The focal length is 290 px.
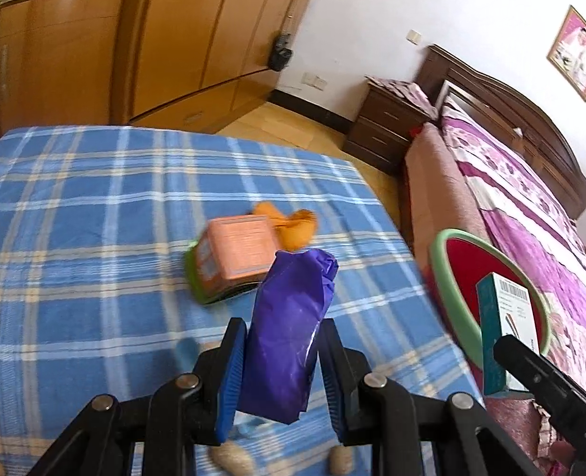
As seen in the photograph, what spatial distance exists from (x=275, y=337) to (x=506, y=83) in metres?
2.424

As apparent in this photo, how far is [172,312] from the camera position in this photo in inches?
7.60

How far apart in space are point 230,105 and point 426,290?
144.3 centimetres

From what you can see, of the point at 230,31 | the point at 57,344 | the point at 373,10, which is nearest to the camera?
the point at 57,344

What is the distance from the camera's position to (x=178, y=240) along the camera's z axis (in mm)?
241

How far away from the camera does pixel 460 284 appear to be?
1.492 ft

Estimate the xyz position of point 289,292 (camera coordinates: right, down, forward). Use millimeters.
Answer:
(-1, 22, 117)

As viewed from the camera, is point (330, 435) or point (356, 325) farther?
point (356, 325)

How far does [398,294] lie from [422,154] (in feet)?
4.630

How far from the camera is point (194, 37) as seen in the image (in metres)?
0.777

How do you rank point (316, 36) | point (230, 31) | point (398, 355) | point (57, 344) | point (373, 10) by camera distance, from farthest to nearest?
point (316, 36) → point (373, 10) → point (230, 31) → point (398, 355) → point (57, 344)

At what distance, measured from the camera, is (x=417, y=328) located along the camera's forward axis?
26.5 cm

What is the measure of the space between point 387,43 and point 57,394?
7.453 ft

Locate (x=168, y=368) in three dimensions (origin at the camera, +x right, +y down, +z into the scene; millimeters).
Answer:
(-81, 85, 164)

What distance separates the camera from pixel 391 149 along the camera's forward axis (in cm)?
179.9

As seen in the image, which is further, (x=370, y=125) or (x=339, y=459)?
(x=370, y=125)

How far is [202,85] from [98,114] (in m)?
0.491

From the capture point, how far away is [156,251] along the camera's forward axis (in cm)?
22.4

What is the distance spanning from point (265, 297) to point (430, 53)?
219.8cm

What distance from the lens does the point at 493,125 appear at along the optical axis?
1.634 metres

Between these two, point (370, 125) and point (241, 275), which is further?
point (370, 125)

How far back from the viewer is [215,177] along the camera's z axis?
1.052 ft

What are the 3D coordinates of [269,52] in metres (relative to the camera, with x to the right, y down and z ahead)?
(-0.133, -1.133, 1.512)
